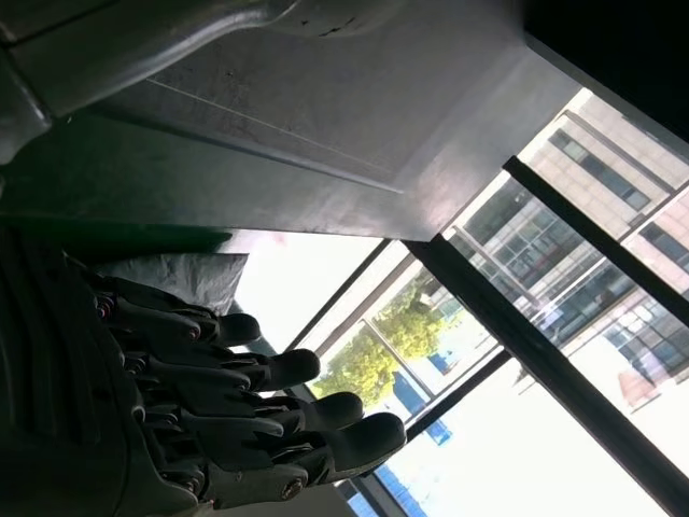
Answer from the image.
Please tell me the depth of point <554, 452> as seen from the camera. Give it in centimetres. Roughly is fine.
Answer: Roughly 262 cm.
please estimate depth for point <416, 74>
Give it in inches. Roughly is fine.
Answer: I'd estimate 11 in.
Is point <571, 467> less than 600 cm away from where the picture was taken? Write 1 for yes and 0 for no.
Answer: 1
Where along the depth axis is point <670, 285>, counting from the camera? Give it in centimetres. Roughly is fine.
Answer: Around 250 cm.
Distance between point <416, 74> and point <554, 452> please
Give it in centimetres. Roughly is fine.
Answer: Just about 285 cm.
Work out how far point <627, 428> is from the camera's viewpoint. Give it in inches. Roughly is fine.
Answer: 98 in.
